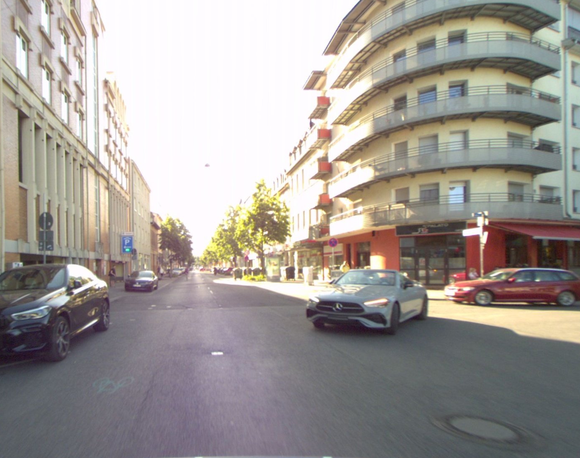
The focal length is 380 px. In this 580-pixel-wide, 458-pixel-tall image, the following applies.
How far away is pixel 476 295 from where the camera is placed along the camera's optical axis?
1583cm

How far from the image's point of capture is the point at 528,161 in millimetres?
24098

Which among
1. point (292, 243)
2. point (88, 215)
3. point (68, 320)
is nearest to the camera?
point (68, 320)

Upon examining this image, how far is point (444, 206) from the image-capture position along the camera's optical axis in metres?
23.3

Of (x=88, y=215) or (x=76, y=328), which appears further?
(x=88, y=215)

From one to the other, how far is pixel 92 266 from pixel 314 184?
79.4 feet

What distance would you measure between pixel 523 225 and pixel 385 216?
7155 millimetres

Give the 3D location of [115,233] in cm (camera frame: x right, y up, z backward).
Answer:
(-1497, -29, -3005)

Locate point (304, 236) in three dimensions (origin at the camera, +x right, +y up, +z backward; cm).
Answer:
(101, -93, -4411)

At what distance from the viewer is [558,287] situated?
16226mm

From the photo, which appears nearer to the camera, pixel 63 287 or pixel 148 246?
pixel 63 287

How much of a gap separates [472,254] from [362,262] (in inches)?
300

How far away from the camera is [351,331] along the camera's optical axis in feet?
28.9

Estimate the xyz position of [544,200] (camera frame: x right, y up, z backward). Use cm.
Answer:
(1307, 133, -2476)

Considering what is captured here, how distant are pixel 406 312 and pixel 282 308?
4.17 m

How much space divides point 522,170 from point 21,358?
90.9 feet

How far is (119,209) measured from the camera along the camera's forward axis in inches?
1273

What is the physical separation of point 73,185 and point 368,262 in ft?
74.9

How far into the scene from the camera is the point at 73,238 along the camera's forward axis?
62.8ft

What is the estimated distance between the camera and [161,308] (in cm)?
1411

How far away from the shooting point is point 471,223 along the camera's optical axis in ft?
80.7

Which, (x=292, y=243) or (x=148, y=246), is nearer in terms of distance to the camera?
(x=292, y=243)

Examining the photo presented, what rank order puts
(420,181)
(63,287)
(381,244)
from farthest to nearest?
1. (381,244)
2. (420,181)
3. (63,287)
